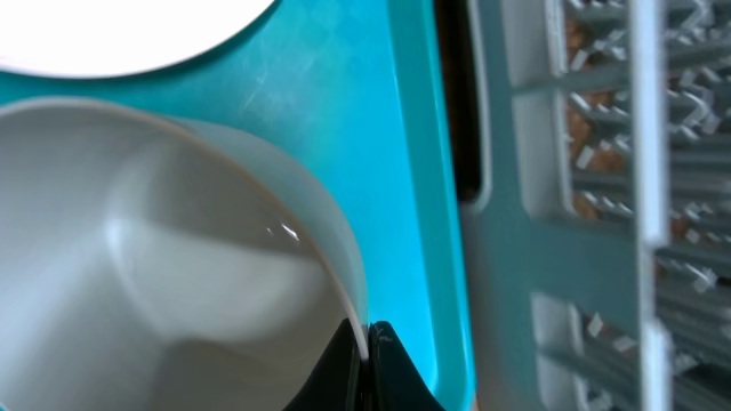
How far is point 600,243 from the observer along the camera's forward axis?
133mm

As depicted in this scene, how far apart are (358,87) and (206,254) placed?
10.2 cm

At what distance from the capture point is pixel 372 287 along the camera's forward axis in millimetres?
196

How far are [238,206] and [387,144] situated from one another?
0.08 metres

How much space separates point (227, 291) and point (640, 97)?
152mm

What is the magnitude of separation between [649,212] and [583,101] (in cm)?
11.3

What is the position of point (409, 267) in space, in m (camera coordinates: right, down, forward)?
(0.023, 0.033, 0.201)

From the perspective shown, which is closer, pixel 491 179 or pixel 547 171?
pixel 547 171

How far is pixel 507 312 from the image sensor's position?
18.7cm

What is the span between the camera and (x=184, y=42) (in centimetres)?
14.2

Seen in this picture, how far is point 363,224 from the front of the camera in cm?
19.0

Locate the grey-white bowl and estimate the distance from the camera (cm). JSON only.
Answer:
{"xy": [171, 251], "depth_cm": 13.2}

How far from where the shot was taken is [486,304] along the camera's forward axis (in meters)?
0.20

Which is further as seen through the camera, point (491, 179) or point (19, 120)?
point (491, 179)

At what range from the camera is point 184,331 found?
13.2cm

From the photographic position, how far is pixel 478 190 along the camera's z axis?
18.4cm

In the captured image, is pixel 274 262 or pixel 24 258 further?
pixel 274 262

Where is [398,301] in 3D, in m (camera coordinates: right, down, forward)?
(0.017, 0.052, 0.202)
